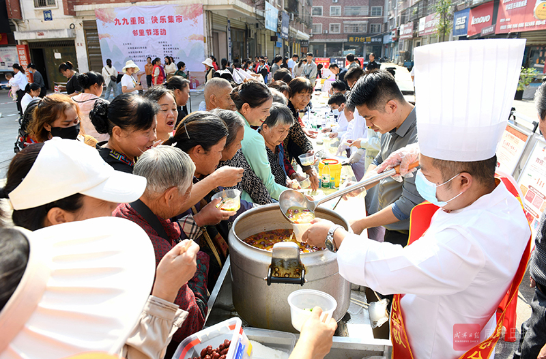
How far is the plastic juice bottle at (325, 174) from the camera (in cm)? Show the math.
Edge pixels: (326, 162), (325, 187)
Real span ≈ 29.2 cm
Span in pixels = sqrt((326 - 325)^2 + (187 - 162)^2) = 25 px
Focal length ≈ 320 px
Distance = focal length * real span / span in pixels = 320 * 29.2 / 25 = 373.8 cm
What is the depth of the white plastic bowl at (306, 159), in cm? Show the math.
Edge pixels: (298, 157), (314, 157)
Real span ≈ 17.4 cm
Span in pixels = 314 - 298 = 16 px
Distance = focal length * real span / span in pixels = 320 * 17.4 / 16 = 348.0 cm
